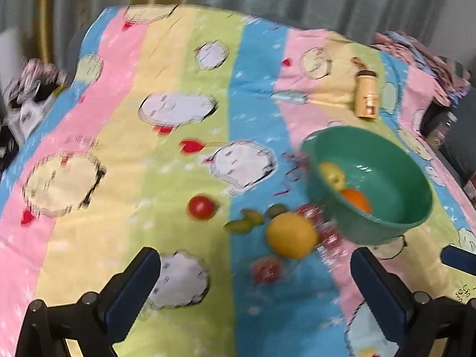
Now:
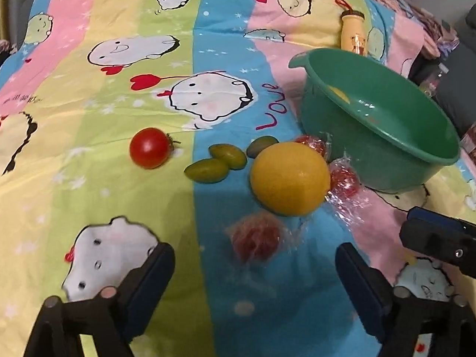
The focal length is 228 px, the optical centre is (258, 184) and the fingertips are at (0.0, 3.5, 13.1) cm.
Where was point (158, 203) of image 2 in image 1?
[206, 244]
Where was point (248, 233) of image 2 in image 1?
[262, 267]
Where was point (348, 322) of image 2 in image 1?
[319, 328]
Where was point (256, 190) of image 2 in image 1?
[268, 242]
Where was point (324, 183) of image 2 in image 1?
[314, 241]
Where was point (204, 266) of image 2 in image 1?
[233, 285]
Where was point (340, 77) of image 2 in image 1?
[344, 149]
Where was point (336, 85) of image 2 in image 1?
[338, 159]
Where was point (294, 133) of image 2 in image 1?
[301, 199]
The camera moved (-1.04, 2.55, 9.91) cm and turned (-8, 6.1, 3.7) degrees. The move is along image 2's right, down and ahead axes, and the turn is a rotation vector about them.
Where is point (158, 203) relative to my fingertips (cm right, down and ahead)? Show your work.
In image 1: (206, 244)
Lens distortion: too large to triangulate
Estimated depth ≈ 15.5 cm
Right of the camera ≈ -7.3 cm
Down from the camera ≈ 1.4 cm
From the fingertips = (right, down, depth) − fingertips = (-7.3, 1.4, 15.5) − (0.0, 3.5, 13.1) = (-7.3, -2.1, 2.4) cm
Would closing now pinch that exact spot? no
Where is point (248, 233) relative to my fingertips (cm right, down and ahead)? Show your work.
In image 1: (262, 267)
Lens distortion: small
Corrected for the turn = (262, 267) rotated by (8, -6.1, -3.7) degrees = (242, 233)
Disparity in x = 242 − 248 = -6 px, too small to triangulate
Estimated depth ≈ 12.9 cm
Right of the camera = (x − centre x) × depth ÷ focal length = (248 − 258) × 12.9 ÷ 228 = -0.6 cm
Down from the camera = (y − centre y) × depth ÷ focal length = (233 − 184) × 12.9 ÷ 228 = 2.8 cm
From the fingertips = (right, down, depth) − fingertips = (-0.6, 2.8, 12.9) − (0.0, 3.5, 13.1) = (-0.6, -0.7, -0.2) cm
Would closing now pinch that exact spot? yes
